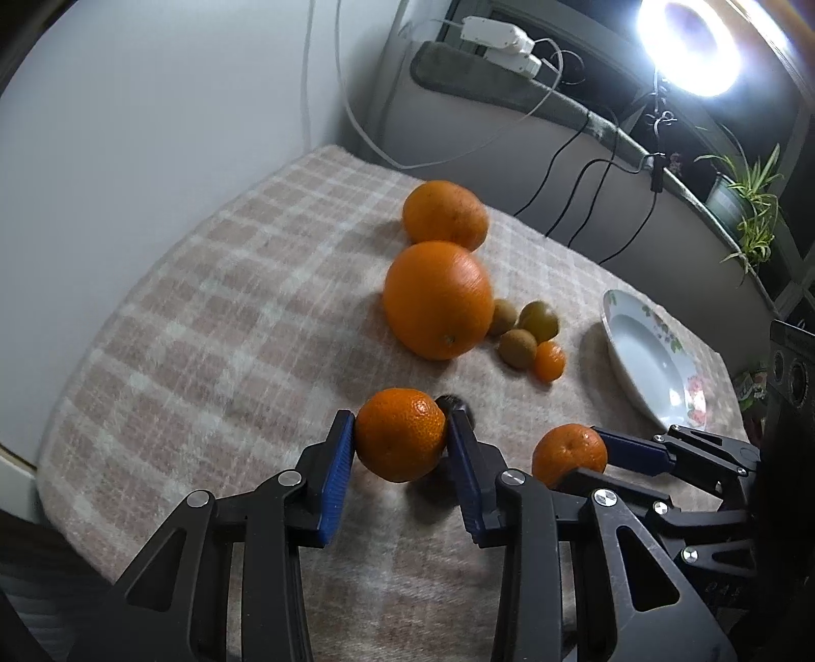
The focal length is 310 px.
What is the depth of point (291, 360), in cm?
16.1
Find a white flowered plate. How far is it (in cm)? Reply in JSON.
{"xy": [655, 370], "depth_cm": 25.6}
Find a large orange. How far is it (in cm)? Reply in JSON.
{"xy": [437, 295], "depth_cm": 15.3}
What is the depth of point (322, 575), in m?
0.101
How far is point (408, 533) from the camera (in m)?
0.121
